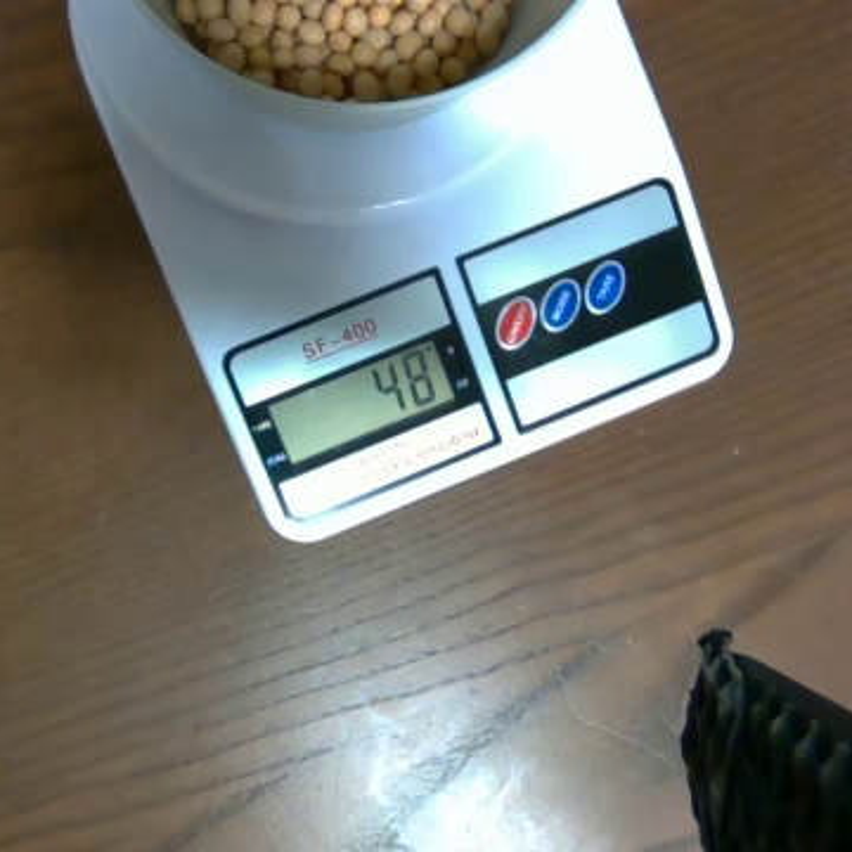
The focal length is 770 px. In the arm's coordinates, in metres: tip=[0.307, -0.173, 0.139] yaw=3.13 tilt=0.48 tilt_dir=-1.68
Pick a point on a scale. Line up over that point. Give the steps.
Scale: at (441, 270)
Spot straight below the gripper: (299, 545)
Gap right in the image ~ 0.040 m
Gap up in the image ~ 0.082 m
Image right, in the arm's axes = (cos(yaw), sin(yaw)) = (cos(3.13), sin(3.13)) = (-1.000, 0.012)
Image up, in the arm's axes = (-sin(yaw), cos(yaw)) = (-0.012, -1.000)
Move = gap right * image right + gap up * image up = 0.040 * (-1.000, 0.012) + 0.082 * (-0.012, -1.000) = (-0.041, -0.082) m
Target = tip + move = (0.307, -0.173) + (-0.041, -0.082) = (0.266, -0.255) m
Distance to move = sqrt((-0.041)**2 + (-0.082)**2) = 0.092 m
Lined up already (within 0.02 m)? 0.092 >= 0.02, so no
